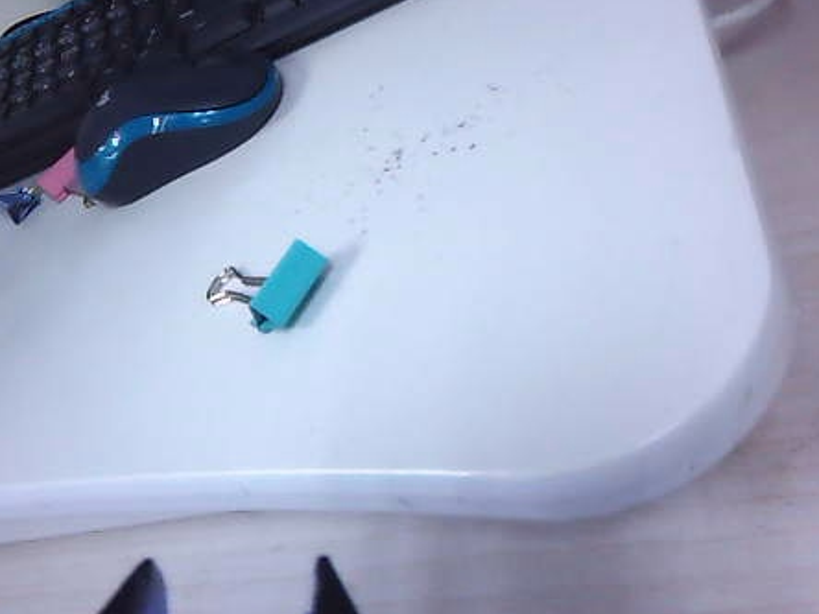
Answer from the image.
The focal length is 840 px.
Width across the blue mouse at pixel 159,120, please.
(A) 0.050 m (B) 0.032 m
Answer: (A) 0.050 m
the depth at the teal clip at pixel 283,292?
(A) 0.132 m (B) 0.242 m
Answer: (B) 0.242 m
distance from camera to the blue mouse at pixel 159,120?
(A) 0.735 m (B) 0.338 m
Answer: (B) 0.338 m
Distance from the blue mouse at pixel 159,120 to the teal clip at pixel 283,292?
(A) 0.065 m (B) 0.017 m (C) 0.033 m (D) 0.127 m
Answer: (D) 0.127 m
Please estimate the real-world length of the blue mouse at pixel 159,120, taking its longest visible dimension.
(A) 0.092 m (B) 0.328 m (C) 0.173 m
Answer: (A) 0.092 m
